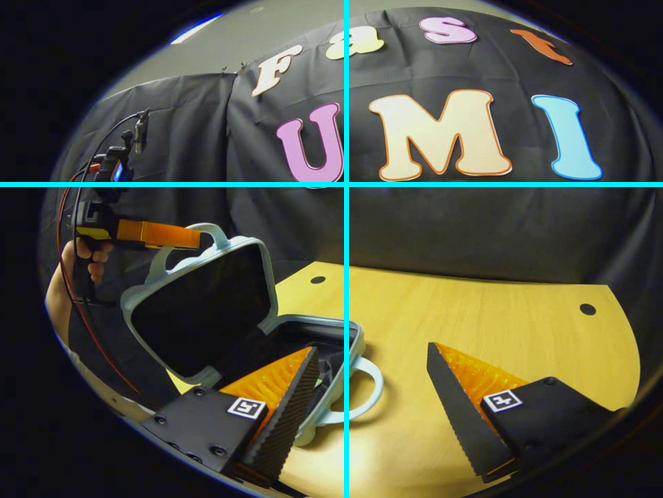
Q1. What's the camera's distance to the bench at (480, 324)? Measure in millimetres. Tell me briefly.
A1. About 365 mm.

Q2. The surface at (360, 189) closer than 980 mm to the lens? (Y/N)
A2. Y

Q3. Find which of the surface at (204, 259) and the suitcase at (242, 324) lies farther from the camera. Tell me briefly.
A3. Farther: the suitcase at (242, 324)

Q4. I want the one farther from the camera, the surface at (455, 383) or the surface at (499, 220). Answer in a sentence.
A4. The surface at (499, 220) is the farther one.

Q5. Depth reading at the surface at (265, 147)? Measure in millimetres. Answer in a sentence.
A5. The depth is 798 mm.

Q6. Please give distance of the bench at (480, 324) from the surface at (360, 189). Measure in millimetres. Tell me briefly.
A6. Around 527 mm, point to point.

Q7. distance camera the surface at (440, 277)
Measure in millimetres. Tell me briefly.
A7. 592 mm or so.

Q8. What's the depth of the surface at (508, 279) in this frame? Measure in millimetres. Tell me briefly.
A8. 483 mm from the camera.

